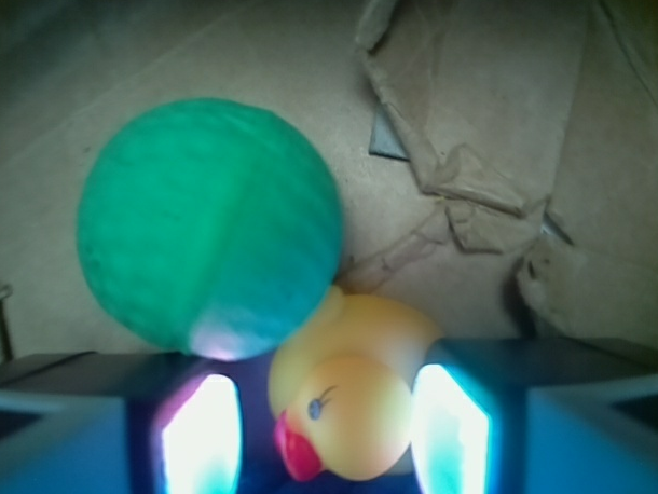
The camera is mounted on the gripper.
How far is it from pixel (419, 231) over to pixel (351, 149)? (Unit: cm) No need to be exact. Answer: approx 2 cm
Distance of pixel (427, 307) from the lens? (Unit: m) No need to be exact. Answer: Approximately 0.07 m.
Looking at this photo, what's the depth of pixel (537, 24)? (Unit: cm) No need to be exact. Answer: Around 7 cm.
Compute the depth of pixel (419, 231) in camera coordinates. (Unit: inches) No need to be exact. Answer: Roughly 3 in from the viewpoint.
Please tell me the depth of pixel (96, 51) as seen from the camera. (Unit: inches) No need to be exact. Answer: Estimated at 3 in.
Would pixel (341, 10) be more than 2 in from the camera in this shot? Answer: yes
